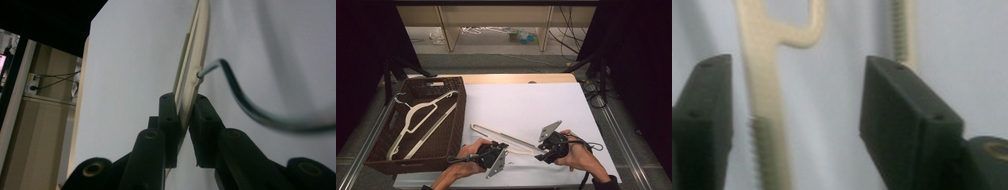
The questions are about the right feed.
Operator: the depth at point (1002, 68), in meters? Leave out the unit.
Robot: 0.187
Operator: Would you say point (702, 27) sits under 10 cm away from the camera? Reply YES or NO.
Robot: NO.
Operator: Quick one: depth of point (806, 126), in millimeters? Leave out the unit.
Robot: 172
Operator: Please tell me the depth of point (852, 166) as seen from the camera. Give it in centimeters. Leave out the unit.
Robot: 17.3
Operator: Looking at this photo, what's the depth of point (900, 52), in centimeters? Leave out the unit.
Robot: 18.1
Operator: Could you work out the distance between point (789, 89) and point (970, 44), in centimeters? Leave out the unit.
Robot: 8.5
